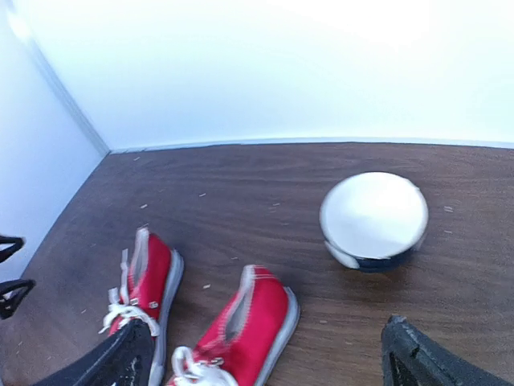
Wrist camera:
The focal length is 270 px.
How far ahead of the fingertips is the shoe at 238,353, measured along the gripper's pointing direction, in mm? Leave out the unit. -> 87
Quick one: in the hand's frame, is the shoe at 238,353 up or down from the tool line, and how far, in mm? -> down by 150
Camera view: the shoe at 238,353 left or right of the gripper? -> left
